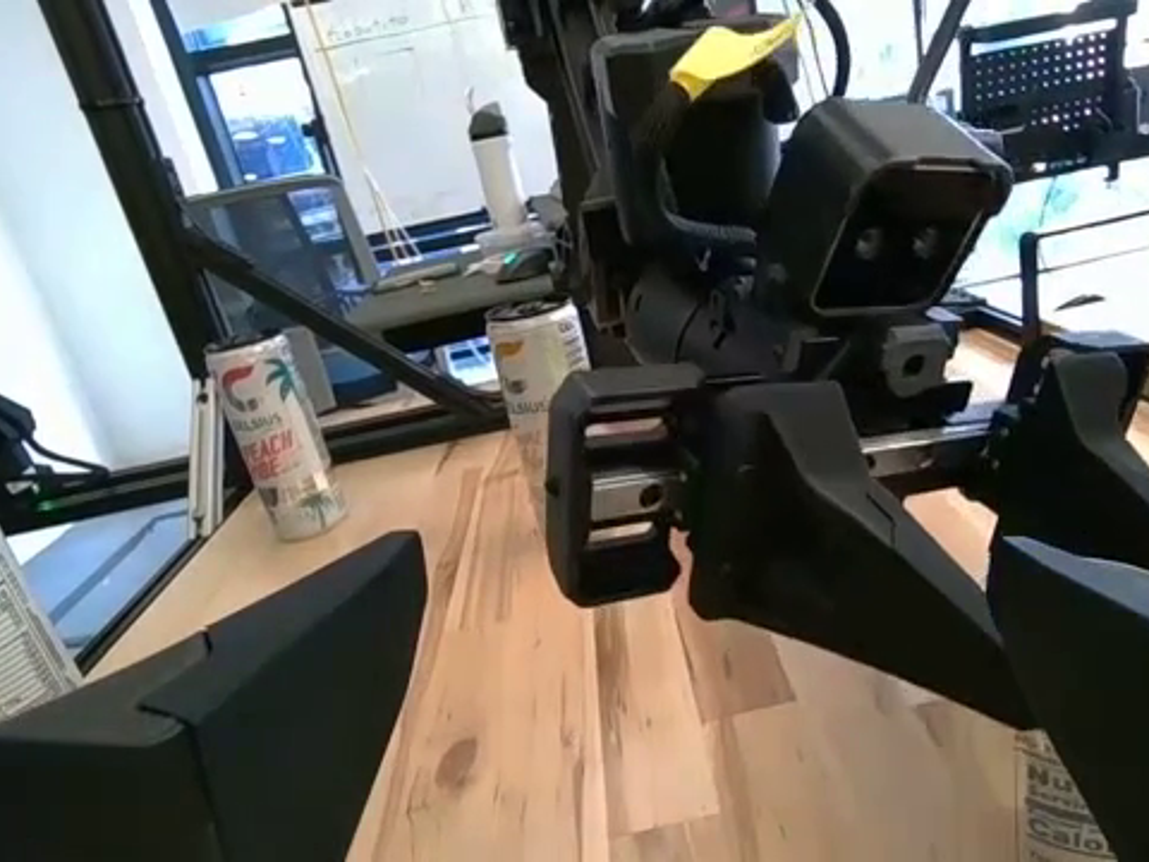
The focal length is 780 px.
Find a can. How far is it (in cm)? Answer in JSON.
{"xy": [264, 398], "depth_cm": 56.4}
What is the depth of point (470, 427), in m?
0.774
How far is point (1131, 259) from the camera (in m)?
3.122
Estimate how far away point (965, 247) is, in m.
0.211
